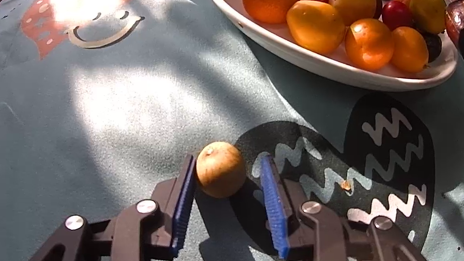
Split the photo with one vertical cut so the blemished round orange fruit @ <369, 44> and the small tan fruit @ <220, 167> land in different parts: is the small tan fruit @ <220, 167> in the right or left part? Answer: left
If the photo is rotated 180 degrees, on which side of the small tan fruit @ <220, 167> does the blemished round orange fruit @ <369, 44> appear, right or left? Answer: left
